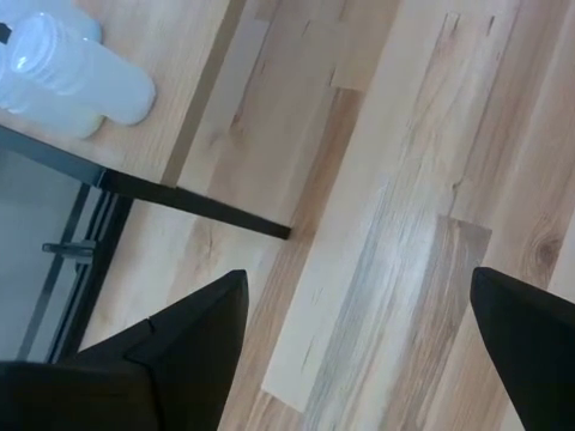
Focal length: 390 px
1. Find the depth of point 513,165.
The camera is separated from point 513,165 by 26.5 centimetres.
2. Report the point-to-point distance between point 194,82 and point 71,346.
Taking depth into account, point 194,82 and point 71,346 are 37.0 centimetres apart.
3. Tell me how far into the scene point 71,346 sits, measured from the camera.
Point 71,346 appears at a camera distance of 45.1 centimetres.
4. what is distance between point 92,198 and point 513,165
The direct distance between point 92,198 and point 513,165 works out to 43.8 centimetres.
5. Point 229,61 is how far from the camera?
In this image, the depth of point 229,61 is roughly 41.8 centimetres.
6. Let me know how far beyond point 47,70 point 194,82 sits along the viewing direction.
The range offset of point 194,82 beyond point 47,70 is 3.3 centimetres.
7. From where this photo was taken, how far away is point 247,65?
Point 247,65 has a depth from the camera of 40.5 centimetres.
